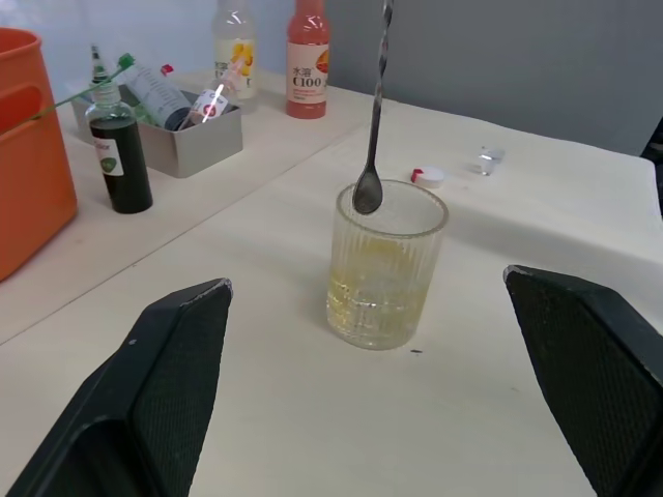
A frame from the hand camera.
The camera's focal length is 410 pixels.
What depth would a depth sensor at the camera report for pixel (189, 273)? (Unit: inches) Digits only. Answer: 13.0
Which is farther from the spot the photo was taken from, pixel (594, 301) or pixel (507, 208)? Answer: pixel (507, 208)
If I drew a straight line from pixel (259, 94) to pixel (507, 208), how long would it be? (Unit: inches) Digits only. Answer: 18.4
